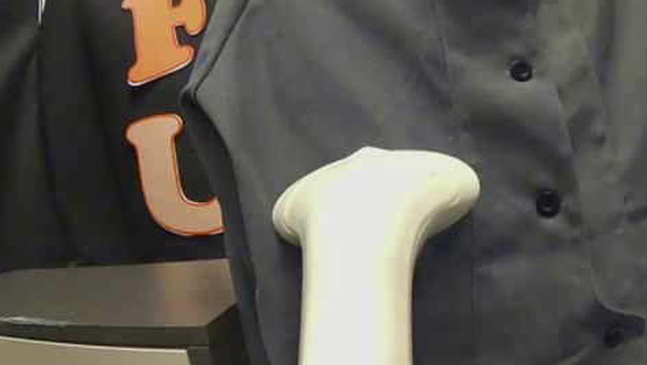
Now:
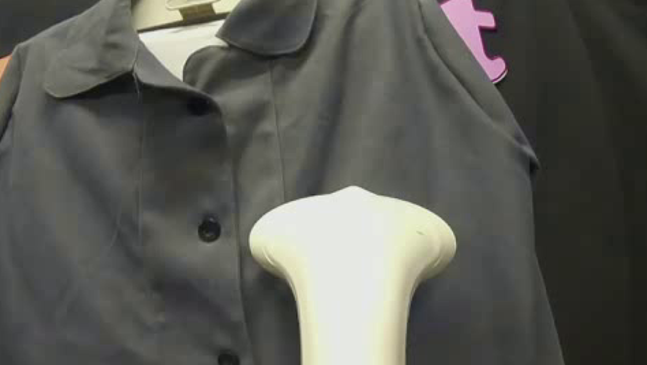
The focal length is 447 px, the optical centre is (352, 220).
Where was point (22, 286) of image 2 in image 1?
[293, 134]
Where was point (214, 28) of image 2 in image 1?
out of view
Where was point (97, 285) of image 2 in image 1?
[396, 127]
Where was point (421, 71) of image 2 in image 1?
out of view
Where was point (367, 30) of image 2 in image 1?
out of view
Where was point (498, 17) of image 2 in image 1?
out of view
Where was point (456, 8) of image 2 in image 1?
out of view
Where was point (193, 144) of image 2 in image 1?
out of view
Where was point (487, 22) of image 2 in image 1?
out of view
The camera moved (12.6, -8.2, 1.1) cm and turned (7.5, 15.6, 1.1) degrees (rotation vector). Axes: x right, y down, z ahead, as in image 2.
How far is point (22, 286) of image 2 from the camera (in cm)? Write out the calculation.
Match in image 1: (293, 134)
Lens distortion: too large to triangulate
Estimated depth ≈ 26.0 cm
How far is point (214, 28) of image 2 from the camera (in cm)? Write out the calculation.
Match in image 1: out of view, so can't triangulate
Estimated depth ≈ 31.9 cm
